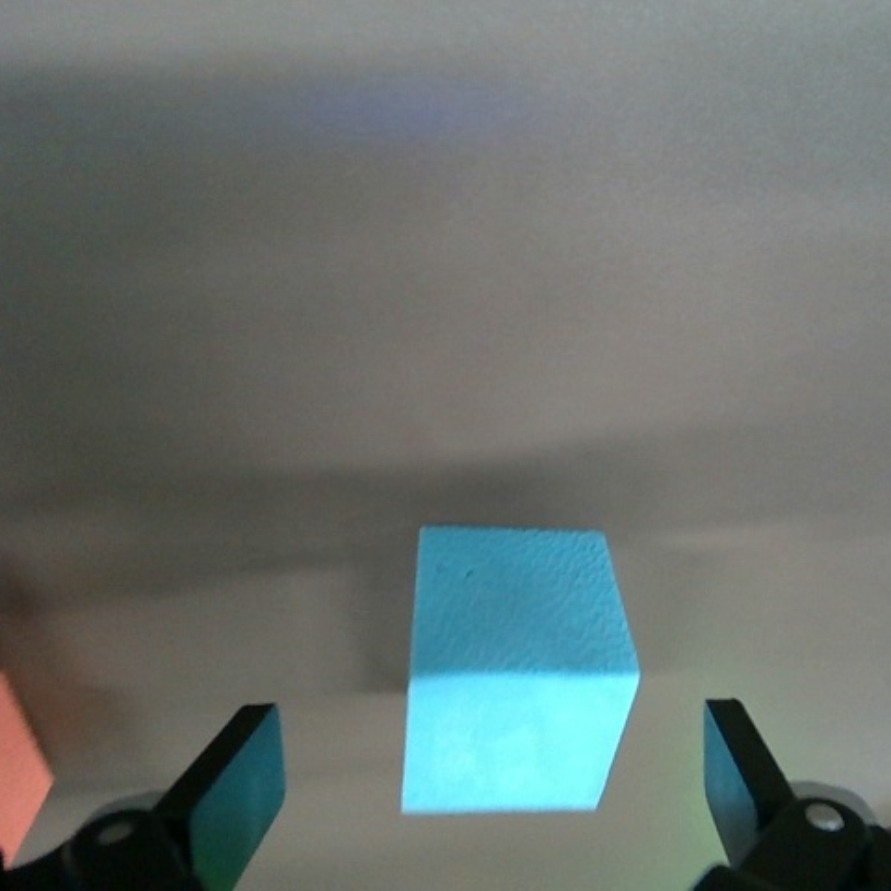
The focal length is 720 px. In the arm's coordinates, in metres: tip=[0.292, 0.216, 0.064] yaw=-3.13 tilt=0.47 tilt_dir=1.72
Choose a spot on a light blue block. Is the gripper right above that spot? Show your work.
Light blue block: pixel (516, 671)
Going straight down, the gripper lands at: (493, 650)
Gap right in the image ≈ 0.005 m
Gap up in the image ≈ -0.002 m
Image right, in the arm's axes = (cos(yaw), sin(yaw)) = (cos(-3.13), sin(-3.13)) = (-1.000, -0.012)
Image up, in the arm's axes = (-sin(yaw), cos(yaw)) = (0.012, -1.000)
Move = gap right · image right + gap up · image up = 0.005 · (-1.000, -0.012) + (-0.002) · (0.012, -1.000) = (-0.005, 0.002) m
Goal = tip + move = (0.292, 0.216) + (-0.005, 0.002) = (0.287, 0.218) m
Length of the move = √((-0.005)² + 0.002²) = 0.005 m
Lined up (within 0.02 m)? 0.005 < 0.02, so yes
